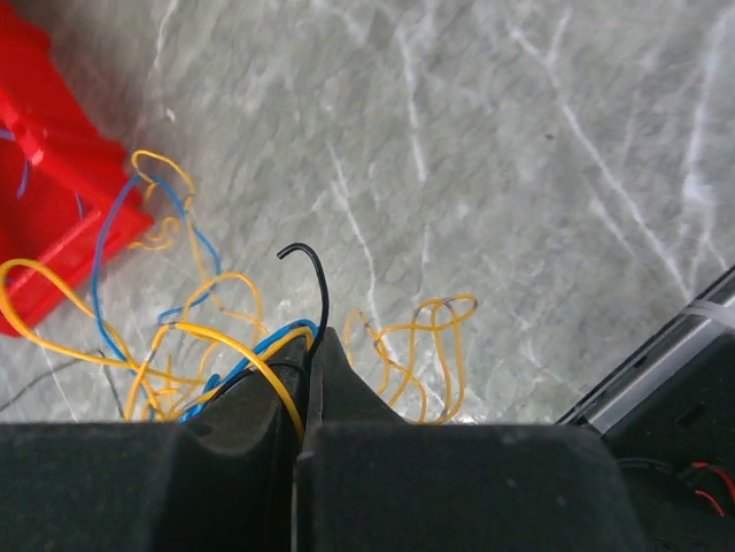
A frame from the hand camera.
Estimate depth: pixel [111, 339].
Close to 309 mm.
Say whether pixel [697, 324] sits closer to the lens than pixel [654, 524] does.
No
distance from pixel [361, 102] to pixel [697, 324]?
Estimated: 204 mm.
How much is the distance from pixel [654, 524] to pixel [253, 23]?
It comes to 305 mm.
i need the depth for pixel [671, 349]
Close to 259 mm.
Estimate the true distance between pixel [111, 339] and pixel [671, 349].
My estimate is 320 mm.
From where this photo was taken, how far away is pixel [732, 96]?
Maybe 245 mm.
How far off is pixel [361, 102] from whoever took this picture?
273 mm from the camera.
